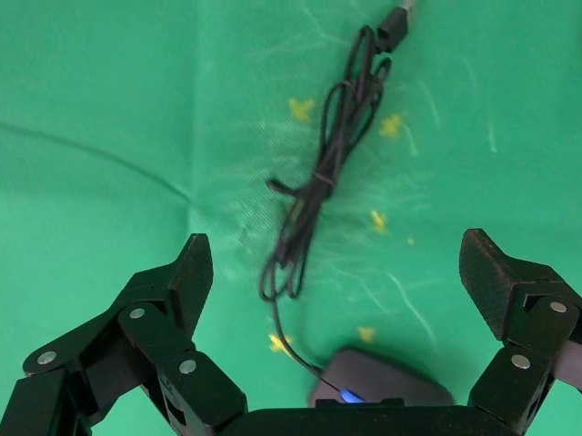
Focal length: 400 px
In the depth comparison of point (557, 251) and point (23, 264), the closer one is point (23, 264).
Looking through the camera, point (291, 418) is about 6.7 cm away.
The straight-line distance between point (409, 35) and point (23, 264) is 26.0 cm.
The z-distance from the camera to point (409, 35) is 23.0 cm.
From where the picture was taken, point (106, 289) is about 24.3 cm away.
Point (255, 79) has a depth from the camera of 22.7 cm.
